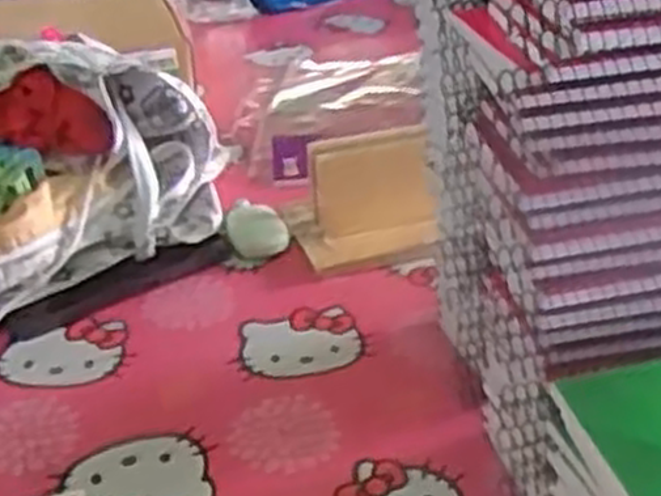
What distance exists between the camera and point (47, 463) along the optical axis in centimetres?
60.2

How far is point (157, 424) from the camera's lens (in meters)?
0.625

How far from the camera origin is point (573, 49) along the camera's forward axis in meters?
0.418

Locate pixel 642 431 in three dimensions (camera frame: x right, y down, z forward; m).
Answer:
(0.117, 0.069, 0.388)

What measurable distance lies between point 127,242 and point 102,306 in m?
0.056

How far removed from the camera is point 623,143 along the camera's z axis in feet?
1.454

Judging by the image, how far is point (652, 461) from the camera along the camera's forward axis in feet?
1.235

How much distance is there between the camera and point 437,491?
563mm

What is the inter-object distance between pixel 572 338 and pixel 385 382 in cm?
19.5

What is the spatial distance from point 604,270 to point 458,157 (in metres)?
0.112

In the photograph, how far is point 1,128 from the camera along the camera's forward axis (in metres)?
0.769

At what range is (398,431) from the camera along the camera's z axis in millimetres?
605

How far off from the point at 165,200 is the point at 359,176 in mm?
140

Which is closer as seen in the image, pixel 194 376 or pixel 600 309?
pixel 600 309

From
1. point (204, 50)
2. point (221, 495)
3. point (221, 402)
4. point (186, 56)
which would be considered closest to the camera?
point (221, 495)

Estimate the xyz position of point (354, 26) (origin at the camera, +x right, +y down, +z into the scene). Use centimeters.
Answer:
(2.8, -25.8, 122.6)

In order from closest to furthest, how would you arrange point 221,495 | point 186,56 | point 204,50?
1. point 221,495
2. point 186,56
3. point 204,50

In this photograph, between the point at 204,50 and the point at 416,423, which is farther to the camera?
the point at 204,50

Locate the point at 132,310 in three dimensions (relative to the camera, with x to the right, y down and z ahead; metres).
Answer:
(-0.133, 0.043, 0.727)

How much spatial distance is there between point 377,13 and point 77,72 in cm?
60.2

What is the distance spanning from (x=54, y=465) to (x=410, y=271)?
286 millimetres

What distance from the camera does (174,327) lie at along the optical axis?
70.8cm

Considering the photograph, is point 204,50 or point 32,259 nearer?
point 32,259
